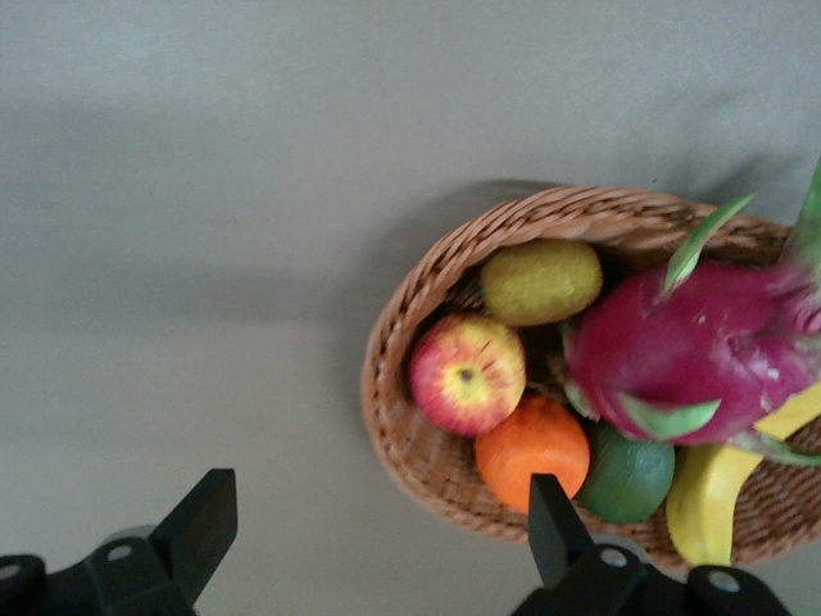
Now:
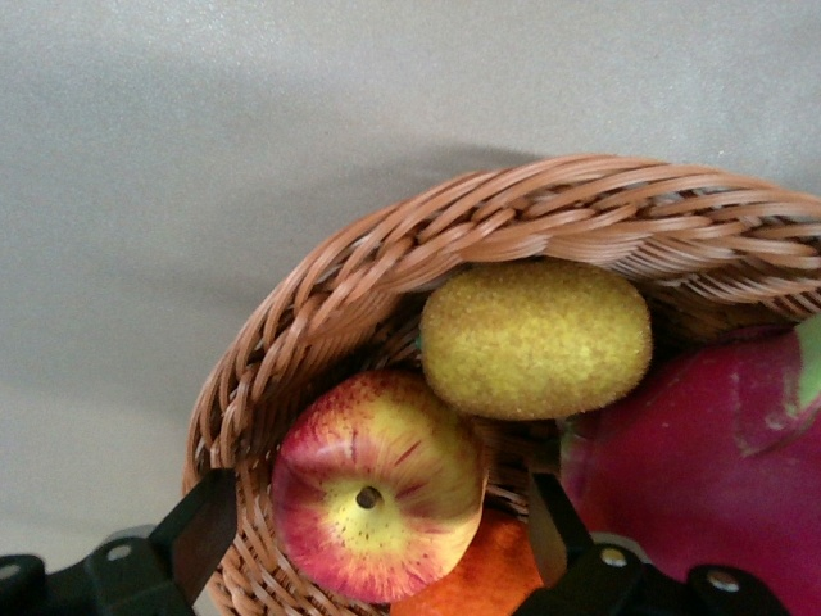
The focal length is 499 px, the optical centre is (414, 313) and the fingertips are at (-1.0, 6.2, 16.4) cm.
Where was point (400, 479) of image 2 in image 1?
[482, 361]
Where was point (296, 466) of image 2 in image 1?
[426, 363]
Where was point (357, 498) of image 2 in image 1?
[461, 376]
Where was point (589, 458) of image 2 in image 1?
[578, 339]
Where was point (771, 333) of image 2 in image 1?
[664, 260]
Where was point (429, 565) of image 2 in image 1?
[502, 405]
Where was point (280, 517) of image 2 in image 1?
[420, 392]
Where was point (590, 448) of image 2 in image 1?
[578, 334]
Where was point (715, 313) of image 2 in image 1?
[641, 256]
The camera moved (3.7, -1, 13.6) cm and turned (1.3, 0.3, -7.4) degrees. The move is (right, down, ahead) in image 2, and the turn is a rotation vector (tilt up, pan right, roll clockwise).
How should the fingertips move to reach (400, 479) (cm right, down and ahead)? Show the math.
In image 1: (482, 361)
Lens distortion: small
Without the rotation = (482, 361) rotated by (-1.3, -0.3, 7.4) degrees = (472, 381)
Disparity in y = 381 - 479 = -98 px
Pixels from centre = 381 - 313 = 68 px
Depth = (focal length * move down - pixels from centre * move ahead) / disparity = (499 * (-1) - 68 * 13.6) / (-98) = (-499 - 924.8) / (-98) = -1423.8 / (-98) = 14.5 cm
Right of the camera = (x - centre x) * depth / focal length = (400 - 414) * 14.5 / 499 = -0.4 cm
Down from the camera = (y - centre y) * depth / focal length = (479 - 313) * 14.5 / 499 = 4.8 cm
Offset = (right, down, depth) - fingertips = (-0.4, 4.8, 14.5) - (-1.0, 6.2, 16.4) = (0.6, -1.4, -1.9) cm
Between the fingers? maybe
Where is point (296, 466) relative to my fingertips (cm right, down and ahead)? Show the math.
In image 1: (426, 363)
Lens distortion: small
Without the rotation = (426, 363) rotated by (-1.3, -0.3, 7.4) degrees = (416, 375)
Disparity in x = 416 - 296 = 120 px
Pixels from centre = 416 - 414 = 2 px
Depth = (focal length * move right - pixels from centre * move ahead) / disparity = (499 * 3.7 - 2 * 13.6) / 120 = (1846.3 - 27.2) / 120 = 1819.1 / 120 = 15.2 cm
Right of the camera = (x - centre x) * depth / focal length = (296 - 414) * 15.2 / 499 = -3.6 cm
Down from the camera = (y - centre y) * depth / focal length = (466 - 313) * 15.2 / 499 = 4.7 cm
Offset = (right, down, depth) - fingertips = (-3.6, 4.7, 15.2) - (-1.0, 6.2, 16.4) = (-2.6, -1.5, -1.2) cm
Between the fingers? maybe
